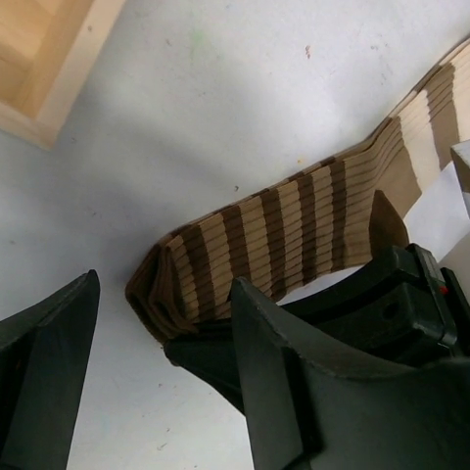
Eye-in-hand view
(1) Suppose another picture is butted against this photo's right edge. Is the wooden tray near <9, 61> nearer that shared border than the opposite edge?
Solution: No.
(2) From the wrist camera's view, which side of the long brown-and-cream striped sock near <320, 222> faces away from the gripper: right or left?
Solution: Right.
